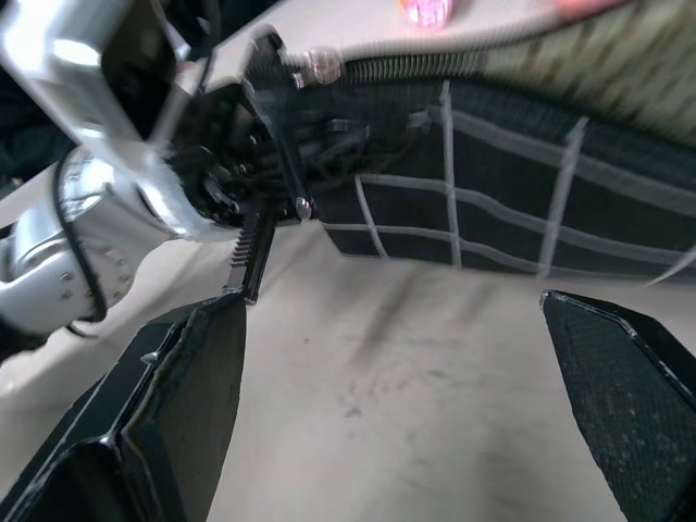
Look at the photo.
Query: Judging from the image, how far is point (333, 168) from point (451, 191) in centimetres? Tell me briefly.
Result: It comes to 4.8 centimeters.
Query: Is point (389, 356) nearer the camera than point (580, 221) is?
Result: no
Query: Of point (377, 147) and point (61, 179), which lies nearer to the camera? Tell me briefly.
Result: point (377, 147)
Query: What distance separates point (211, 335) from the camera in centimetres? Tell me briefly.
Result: Close to 7.6 centimeters.
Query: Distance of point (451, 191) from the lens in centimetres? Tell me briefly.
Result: Approximately 16.9 centimeters.
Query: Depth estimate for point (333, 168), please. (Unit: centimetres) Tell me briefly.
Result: 17.3 centimeters from the camera.
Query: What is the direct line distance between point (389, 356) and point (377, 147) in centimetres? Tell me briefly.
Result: Close to 11.0 centimeters.
